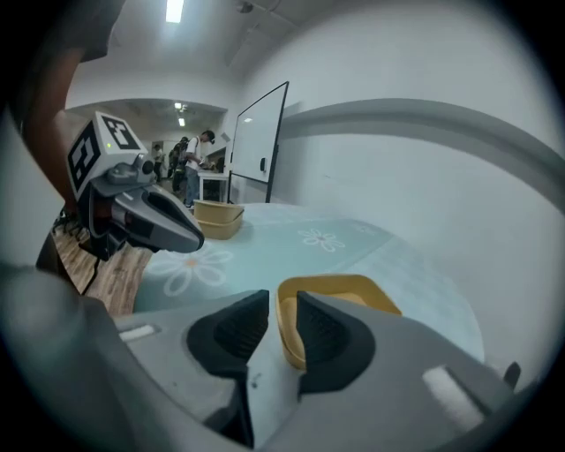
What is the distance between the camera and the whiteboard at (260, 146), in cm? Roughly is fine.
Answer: 114 cm
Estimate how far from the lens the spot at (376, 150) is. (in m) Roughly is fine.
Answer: 0.67 m
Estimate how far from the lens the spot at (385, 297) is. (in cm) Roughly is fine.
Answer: 17 cm
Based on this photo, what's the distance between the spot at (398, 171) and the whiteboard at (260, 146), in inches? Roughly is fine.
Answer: 45 in
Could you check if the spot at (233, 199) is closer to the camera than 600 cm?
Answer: yes
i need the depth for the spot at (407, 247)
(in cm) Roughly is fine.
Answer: 50 cm
